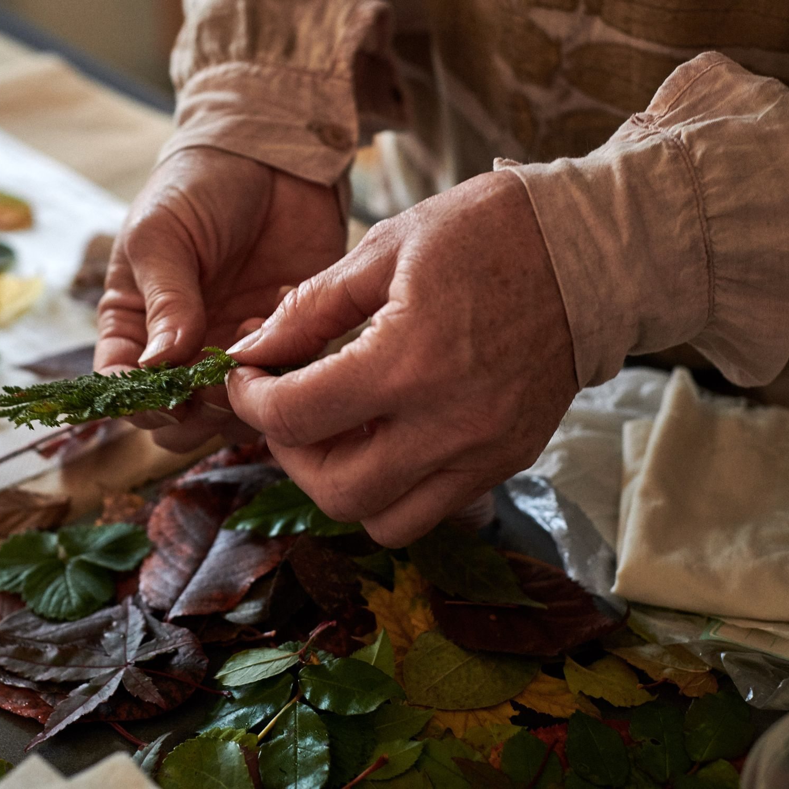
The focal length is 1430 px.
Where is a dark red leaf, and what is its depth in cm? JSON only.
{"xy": [527, 621], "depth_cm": 48.5}
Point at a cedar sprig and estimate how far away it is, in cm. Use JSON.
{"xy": [111, 392], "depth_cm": 47.0}
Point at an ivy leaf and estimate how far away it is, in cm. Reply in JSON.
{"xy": [64, 566], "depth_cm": 52.1}
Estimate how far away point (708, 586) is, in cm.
48.5
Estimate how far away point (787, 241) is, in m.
0.453
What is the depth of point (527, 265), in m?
0.444
